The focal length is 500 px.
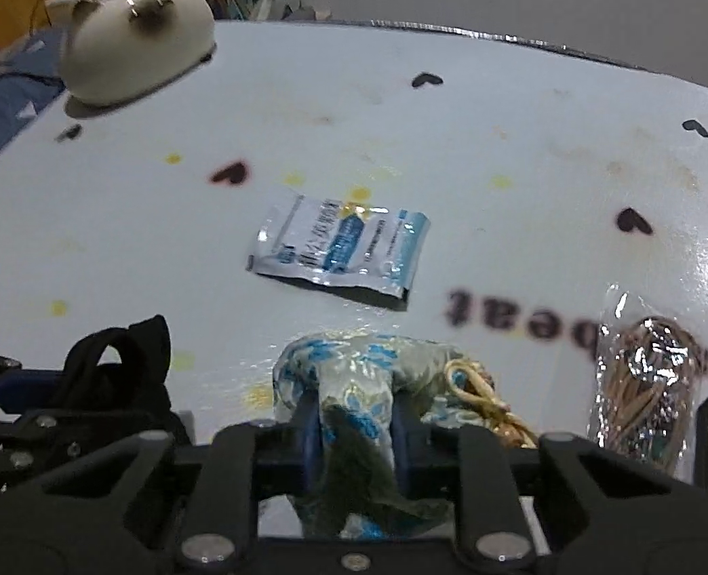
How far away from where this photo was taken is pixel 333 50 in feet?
1.60

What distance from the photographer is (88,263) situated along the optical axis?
1.068 feet

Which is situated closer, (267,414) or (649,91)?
(267,414)

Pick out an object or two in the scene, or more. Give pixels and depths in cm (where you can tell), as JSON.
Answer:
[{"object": "gold cord", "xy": [478, 398]}, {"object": "blue-and-white patterned pouch", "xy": [363, 371], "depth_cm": 13.7}, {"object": "black cloth", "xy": [125, 371]}]

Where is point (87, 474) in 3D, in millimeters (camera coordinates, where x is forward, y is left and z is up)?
(73, 45, -32)

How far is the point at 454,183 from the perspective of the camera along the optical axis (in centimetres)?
34.4

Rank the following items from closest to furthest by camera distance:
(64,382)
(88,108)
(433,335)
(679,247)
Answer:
(64,382) < (433,335) < (679,247) < (88,108)

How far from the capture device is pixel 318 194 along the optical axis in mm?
348

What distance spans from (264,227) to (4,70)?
0.87 meters

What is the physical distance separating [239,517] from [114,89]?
50.3 centimetres

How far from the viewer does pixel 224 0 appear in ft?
2.79

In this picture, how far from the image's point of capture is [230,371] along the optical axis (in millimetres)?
266

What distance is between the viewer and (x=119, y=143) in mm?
418

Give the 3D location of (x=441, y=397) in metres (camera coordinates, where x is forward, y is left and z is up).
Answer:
(0.140, -0.025, -0.031)

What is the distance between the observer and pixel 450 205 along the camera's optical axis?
0.33 m

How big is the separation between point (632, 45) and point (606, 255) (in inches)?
36.47

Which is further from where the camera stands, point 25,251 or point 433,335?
point 25,251

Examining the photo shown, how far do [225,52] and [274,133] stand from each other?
197 millimetres
